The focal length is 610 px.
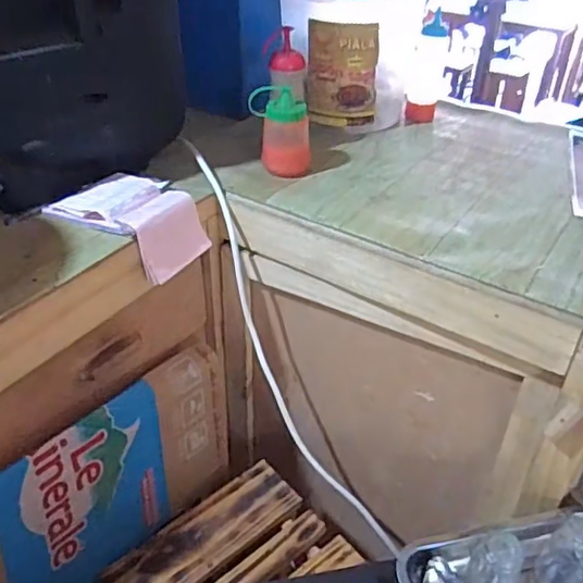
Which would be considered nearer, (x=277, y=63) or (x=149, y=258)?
(x=149, y=258)

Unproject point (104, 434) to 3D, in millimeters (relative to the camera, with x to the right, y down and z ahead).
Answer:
(-244, 187, 802)

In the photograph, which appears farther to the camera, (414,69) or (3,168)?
(414,69)

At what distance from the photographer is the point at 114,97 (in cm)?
82.1

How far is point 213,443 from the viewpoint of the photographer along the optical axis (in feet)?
3.309

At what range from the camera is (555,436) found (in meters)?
0.741

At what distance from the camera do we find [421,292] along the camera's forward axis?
0.770m

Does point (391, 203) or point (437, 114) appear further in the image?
point (437, 114)

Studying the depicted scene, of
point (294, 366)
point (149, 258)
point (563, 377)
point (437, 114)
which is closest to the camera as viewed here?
point (563, 377)

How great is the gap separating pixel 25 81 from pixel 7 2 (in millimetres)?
90

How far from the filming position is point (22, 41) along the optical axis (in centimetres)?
73.2

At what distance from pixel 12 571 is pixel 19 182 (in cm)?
49.2

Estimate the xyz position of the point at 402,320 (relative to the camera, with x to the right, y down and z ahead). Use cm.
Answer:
(15.1, 3.9, 82.7)

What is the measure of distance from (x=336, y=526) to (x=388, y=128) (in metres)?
0.750

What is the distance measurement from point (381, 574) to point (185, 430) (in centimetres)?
36.1

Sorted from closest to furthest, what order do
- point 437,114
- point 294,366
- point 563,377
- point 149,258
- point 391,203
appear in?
point 563,377, point 149,258, point 391,203, point 294,366, point 437,114

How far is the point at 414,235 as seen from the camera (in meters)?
0.802

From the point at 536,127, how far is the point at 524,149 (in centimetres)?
9.4

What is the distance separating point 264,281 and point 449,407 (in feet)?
1.098

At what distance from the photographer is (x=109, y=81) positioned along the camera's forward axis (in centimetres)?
80.7

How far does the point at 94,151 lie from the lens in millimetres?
856

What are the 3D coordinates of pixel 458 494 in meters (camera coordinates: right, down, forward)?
(0.265, 0.321, 0.970)

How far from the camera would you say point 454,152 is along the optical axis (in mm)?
1037
